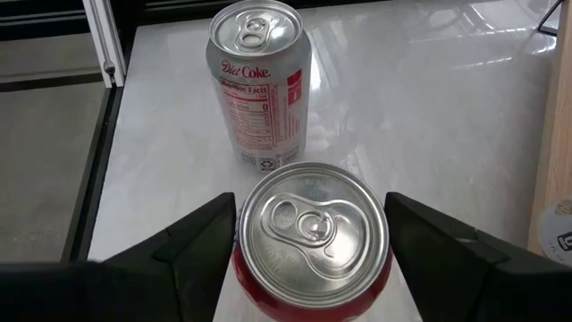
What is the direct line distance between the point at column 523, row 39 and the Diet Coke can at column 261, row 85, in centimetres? About 36.6 centimetres.
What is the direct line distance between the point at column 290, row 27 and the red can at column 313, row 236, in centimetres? About 12.2 centimetres.
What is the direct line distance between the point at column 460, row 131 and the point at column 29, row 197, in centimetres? About 134.6 centimetres.
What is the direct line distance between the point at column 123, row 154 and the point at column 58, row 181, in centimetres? About 105.4 centimetres.
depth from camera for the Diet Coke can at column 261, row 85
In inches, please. About 6.5 inches.
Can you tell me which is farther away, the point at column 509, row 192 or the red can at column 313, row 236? The point at column 509, row 192.
